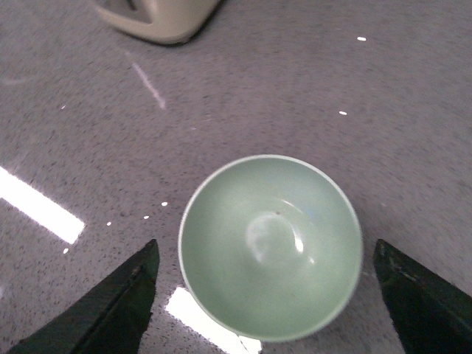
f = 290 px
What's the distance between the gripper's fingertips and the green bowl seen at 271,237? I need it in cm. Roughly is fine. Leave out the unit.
16

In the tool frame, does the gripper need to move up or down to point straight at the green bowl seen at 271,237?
down

